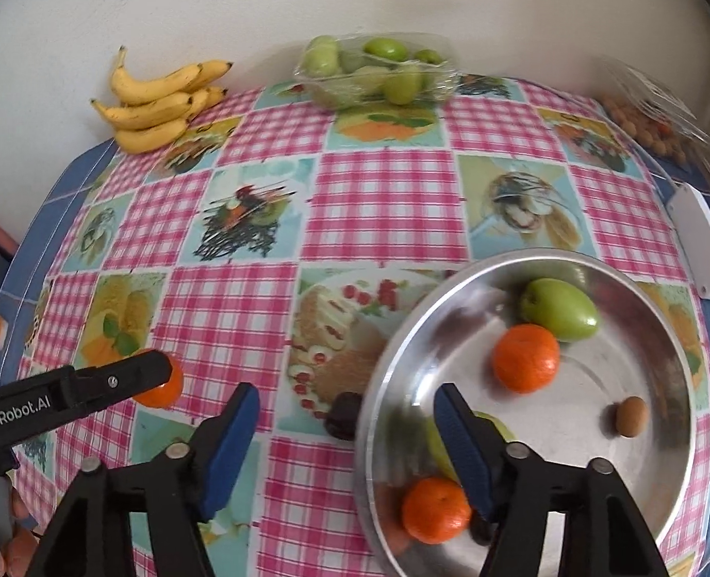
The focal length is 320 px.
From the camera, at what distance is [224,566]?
135mm

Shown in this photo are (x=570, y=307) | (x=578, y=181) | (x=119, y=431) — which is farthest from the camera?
(x=578, y=181)

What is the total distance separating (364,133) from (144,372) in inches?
11.26

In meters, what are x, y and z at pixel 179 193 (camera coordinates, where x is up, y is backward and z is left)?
(0.109, -0.305, 0.195)

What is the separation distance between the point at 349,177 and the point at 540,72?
35.2 cm

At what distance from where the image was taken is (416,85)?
0.29m

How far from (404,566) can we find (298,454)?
94mm

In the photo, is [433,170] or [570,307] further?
[433,170]

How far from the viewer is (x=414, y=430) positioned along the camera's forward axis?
16.8cm

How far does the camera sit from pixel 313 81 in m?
0.28

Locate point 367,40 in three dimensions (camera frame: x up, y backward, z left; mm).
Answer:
(302, -299, -18)

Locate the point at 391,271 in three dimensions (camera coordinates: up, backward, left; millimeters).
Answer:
(12, -221, -26)

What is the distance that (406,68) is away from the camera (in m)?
0.28

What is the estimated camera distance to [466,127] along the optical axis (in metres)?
0.29

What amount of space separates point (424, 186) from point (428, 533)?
24.8 centimetres

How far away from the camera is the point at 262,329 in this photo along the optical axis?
0.21 meters

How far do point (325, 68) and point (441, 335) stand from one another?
30.1 cm

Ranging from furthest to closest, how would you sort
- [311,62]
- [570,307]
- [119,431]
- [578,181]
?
[311,62], [578,181], [119,431], [570,307]

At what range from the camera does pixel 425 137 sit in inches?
11.11

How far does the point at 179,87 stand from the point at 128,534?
1.606 feet

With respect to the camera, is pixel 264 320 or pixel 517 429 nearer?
pixel 517 429

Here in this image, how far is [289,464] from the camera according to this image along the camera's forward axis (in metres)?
0.17

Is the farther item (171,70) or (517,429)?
(171,70)
